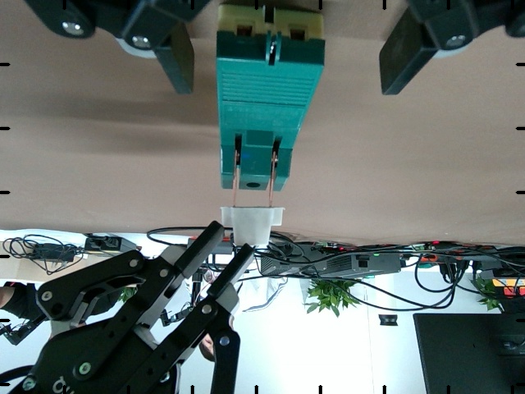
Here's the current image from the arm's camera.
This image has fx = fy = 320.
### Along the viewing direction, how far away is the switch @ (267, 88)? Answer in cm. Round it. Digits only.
14

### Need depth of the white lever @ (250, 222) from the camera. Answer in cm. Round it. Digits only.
21

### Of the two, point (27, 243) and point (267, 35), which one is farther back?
point (27, 243)

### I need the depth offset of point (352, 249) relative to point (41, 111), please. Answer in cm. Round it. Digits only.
48

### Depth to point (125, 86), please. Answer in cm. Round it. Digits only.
19

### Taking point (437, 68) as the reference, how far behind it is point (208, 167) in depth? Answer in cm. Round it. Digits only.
13

